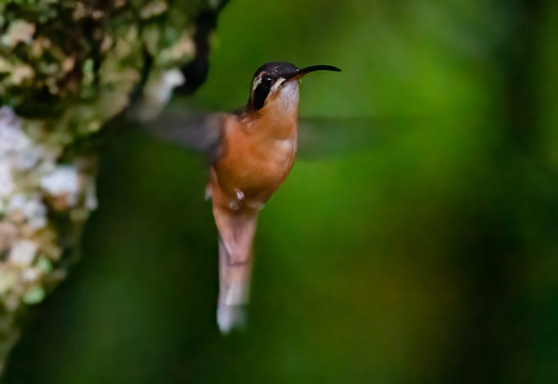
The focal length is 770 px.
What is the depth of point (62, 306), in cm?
37.8
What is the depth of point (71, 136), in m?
0.284
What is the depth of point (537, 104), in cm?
41.7
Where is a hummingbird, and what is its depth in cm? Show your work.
Location: (248, 173)
Endpoints: (221, 331), (270, 64)
Size in the image = sqrt((270 - 221)**2 + (331 - 64)**2) = 271 px
True size ~ 9.8 cm
Depth = focal length * true size / size in the image = 770 * 9.8 / 271 = 27.8 cm
